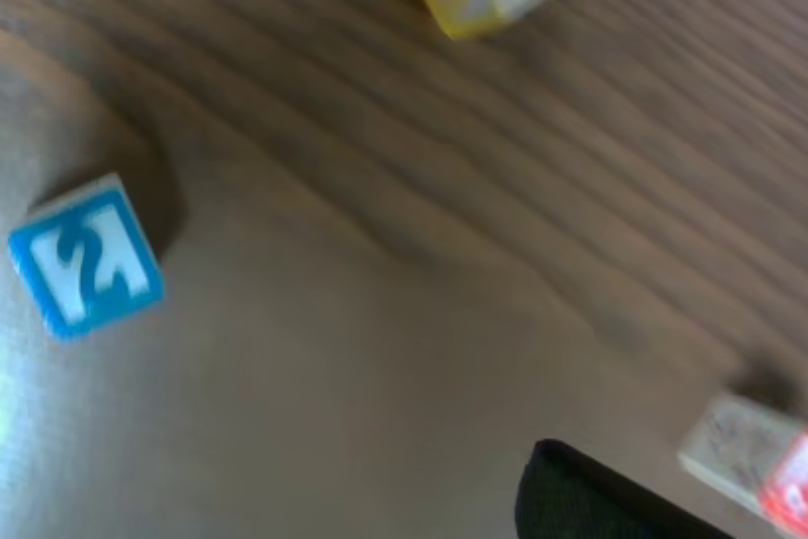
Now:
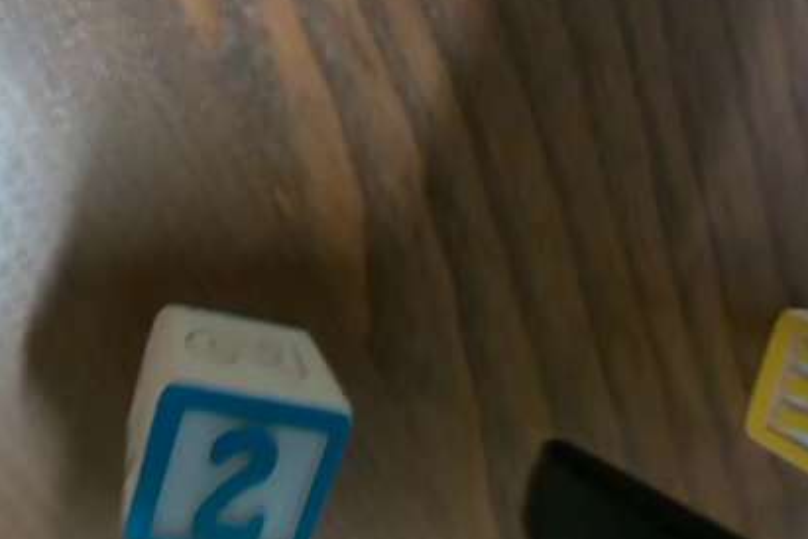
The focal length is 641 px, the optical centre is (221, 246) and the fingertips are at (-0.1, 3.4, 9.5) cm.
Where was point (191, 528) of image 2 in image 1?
[85, 306]
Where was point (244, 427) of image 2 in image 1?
[64, 231]
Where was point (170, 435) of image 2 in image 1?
[32, 264]
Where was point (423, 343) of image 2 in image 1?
[190, 130]
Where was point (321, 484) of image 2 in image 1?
[134, 234]
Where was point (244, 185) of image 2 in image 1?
[13, 126]
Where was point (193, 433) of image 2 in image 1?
[43, 254]
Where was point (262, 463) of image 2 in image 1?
[92, 242]
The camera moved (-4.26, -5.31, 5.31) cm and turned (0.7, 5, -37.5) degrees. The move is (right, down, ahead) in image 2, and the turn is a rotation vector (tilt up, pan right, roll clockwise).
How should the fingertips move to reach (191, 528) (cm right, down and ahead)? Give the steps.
Match in image 1: (85, 306)
Lens distortion: small
Without the rotation = (85, 306) rotated by (-0.7, -5, 37.5) degrees = (18, 199)
Disparity in y = 199 - 528 = -329 px
Pixels from centre = 199 - 246 = -47 px
Depth = (focal length × move down - pixels from centre × move ahead) / disparity = (641 × (-5.31) - (-47) × 5.31) / (-329) = (-3403.71 - (-249.57)) / (-329) = -3154.14 / (-329) = 9.6 cm
Right of the camera = (x - centre x) × depth / focal length = (191 - 221) × 9.6 / 641 = -0.4 cm
Down from the camera = (y - centre y) × depth / focal length = (528 - 246) × 9.6 / 641 = 4.2 cm
From the fingertips = (right, down, depth) - fingertips = (-0.4, 4.2, 9.6) - (-0.1, 3.4, 9.5) = (-0.3, 0.8, 0.1) cm
Between the fingers? yes
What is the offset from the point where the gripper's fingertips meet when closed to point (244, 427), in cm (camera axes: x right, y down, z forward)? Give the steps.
Match in image 1: (64, 231)
Lens distortion: small
Without the rotation = (64, 231) rotated by (-0.7, -5, 37.5) degrees = (48, 126)
Disparity in y = 126 - 427 = -301 px
Pixels from centre = 126 - 246 = -120 px
Depth = (focal length × move down - pixels from centre × move ahead) / disparity = (641 × (-5.31) - (-120) × 5.31) / (-301) = (-3403.71 - (-637.2)) / (-301) = -2766.51 / (-301) = 9.2 cm
Right of the camera = (x - centre x) × depth / focal length = (244 - 221) × 9.2 / 641 = 0.3 cm
Down from the camera = (y - centre y) × depth / focal length = (427 - 246) × 9.2 / 641 = 2.6 cm
From the fingertips = (right, down, depth) - fingertips = (0.3, 2.6, 9.2) - (-0.1, 3.4, 9.5) = (0.4, -0.8, -0.3) cm
Between the fingers? yes
